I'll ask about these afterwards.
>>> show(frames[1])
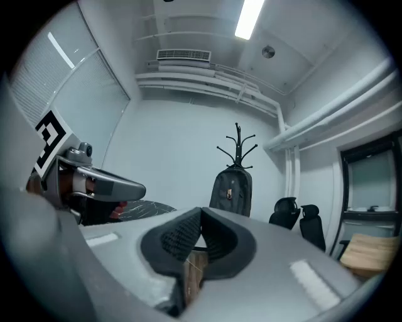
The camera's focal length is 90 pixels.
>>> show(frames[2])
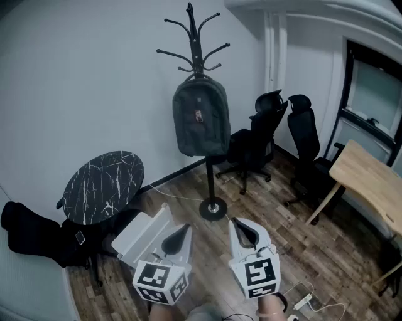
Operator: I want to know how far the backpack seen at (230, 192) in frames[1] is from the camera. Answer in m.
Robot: Close to 0.67 m.
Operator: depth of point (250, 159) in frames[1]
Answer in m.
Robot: It's 1.60 m away.
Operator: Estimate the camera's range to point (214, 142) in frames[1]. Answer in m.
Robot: Point (214, 142) in frames[1] sits about 1.57 m away.
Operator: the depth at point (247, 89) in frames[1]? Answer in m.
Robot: 1.29 m.
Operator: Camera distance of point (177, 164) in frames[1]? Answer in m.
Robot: About 1.42 m from the camera.
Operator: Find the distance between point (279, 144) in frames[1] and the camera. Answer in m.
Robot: 1.44 m, roughly.
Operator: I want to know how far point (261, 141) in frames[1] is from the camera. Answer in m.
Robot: It's about 1.71 m away.
